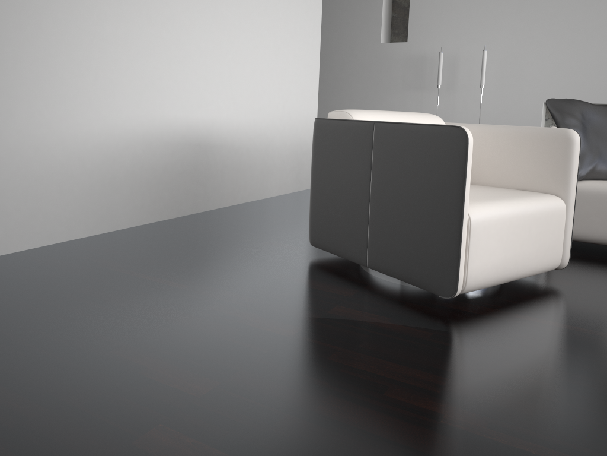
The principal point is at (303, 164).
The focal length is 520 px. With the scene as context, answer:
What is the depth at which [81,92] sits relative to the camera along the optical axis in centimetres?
259

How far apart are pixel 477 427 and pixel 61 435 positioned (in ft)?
2.93

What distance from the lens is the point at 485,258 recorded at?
1.88 m

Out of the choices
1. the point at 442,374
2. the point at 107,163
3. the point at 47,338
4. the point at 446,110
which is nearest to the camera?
the point at 442,374

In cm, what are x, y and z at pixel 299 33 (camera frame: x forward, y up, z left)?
(431, 109, 4)

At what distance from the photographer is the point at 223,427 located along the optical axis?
1.13m

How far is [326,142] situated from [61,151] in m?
1.28

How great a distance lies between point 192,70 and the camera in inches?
128

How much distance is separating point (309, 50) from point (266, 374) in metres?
3.48

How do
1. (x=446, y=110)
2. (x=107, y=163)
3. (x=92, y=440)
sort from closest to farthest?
1. (x=92, y=440)
2. (x=107, y=163)
3. (x=446, y=110)

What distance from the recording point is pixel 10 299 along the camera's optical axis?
5.91 ft

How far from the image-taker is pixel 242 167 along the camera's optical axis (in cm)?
379

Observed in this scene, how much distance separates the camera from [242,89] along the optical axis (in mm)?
3711

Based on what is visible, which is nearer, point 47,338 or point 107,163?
point 47,338

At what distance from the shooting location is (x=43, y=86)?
2412 mm

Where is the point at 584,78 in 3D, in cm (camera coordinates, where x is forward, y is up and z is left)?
(485, 80, -261)

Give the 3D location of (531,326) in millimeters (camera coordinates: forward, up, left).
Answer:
(1755, -541, -766)

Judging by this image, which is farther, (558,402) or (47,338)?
(47,338)

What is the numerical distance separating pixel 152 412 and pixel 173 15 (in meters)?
2.42

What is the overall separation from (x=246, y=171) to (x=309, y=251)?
1.39 metres

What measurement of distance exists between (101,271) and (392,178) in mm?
1245

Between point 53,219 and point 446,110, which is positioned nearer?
point 53,219

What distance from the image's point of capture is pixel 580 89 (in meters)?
4.88
